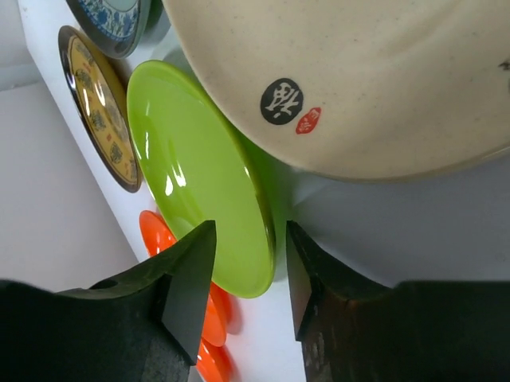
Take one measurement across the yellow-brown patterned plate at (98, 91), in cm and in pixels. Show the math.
Actual span ≈ 14.8 cm
Opposite edges: (72, 27), (137, 190)
Span in the image = sqrt((137 - 72)^2 + (190 - 27)^2) = 175 px
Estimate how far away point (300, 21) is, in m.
0.098
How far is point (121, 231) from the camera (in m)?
0.616
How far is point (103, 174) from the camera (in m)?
0.489
